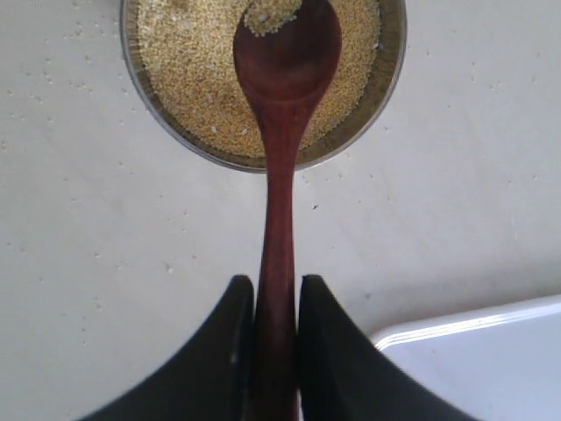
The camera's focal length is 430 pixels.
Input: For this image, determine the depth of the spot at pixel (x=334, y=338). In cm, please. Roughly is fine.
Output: 8
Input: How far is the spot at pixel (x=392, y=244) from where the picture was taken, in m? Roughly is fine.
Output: 0.31
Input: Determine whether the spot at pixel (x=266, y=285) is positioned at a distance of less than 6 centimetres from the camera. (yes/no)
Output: No
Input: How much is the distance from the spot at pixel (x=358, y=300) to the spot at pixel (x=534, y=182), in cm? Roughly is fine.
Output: 15
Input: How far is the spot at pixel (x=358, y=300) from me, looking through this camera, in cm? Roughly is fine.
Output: 31
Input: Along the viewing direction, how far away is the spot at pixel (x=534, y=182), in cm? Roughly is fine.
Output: 31
